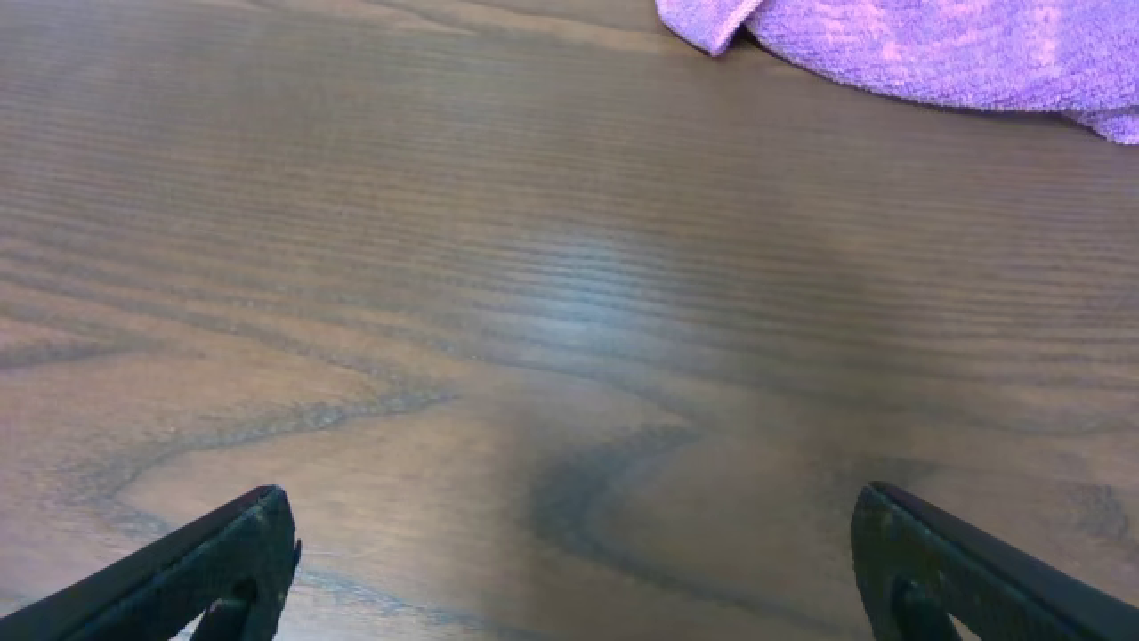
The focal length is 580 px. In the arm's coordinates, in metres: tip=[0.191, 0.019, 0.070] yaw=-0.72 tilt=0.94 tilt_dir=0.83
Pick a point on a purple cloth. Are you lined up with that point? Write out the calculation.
Purple cloth: at (974, 54)
Where the gripper would land, going straight down: (556, 578)
Error right in the image ≈ 0.177 m
Error up in the image ≈ 0.206 m
Image right, in the arm's axes = (cos(yaw), sin(yaw)) = (cos(-0.72), sin(-0.72)) = (0.752, -0.659)
Image up, in the arm's axes = (-sin(yaw), cos(yaw)) = (0.659, 0.752)
Move = error right · image right + error up · image up = 0.177 · (0.752, -0.659) + 0.206 · (0.659, 0.752) = (0.269, 0.038) m
Goal = tip + move = (0.191, 0.019) + (0.269, 0.038) = (0.460, 0.057) m
Distance to move = √(0.269² + 0.038²) = 0.272 m
Lined up (within 0.02 m)? 0.272 ≥ 0.02, so no
